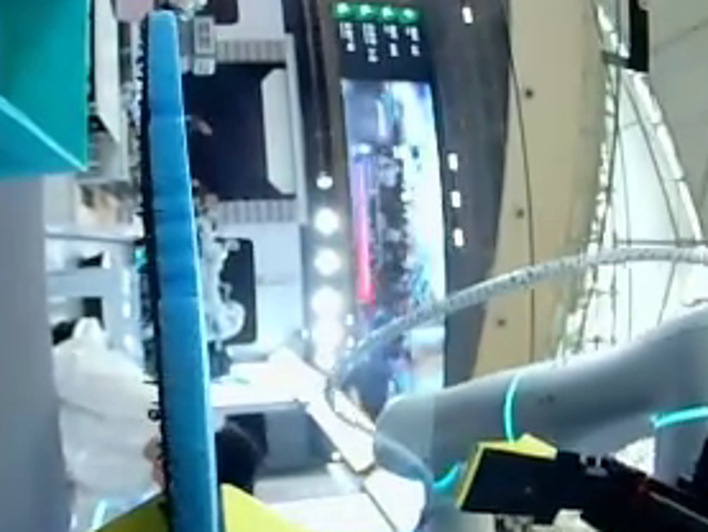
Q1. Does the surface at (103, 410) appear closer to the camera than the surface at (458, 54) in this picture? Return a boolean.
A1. True

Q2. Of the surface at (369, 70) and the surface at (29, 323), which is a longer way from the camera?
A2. The surface at (369, 70).

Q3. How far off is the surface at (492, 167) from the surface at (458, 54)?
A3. 5.0 ft.

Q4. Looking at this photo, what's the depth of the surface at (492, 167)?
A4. 21.2 ft.

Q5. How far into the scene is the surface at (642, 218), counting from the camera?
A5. 17.9 ft.

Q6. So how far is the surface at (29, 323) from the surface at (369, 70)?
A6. 22.1 ft.

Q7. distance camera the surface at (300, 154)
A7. 22.1 ft.

